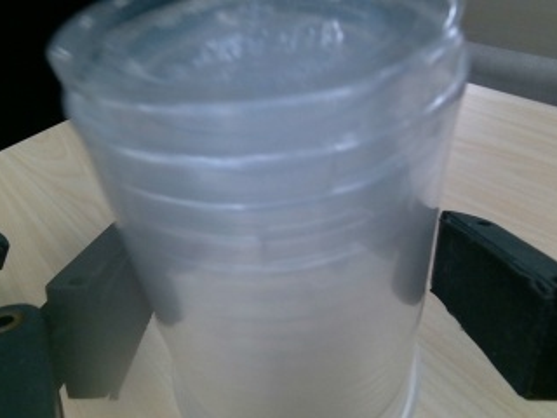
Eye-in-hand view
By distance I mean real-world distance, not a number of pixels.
The spot at (150, 368) and the spot at (552, 194) sit about 12 inches from each other.
Along the camera's viewing axis, the spot at (103, 218) is 12 inches out.
The spot at (462, 148) lies at a distance from the spot at (103, 218) of about 12 inches.
The estimated depth of the spot at (150, 368) from the camera is 8 inches.
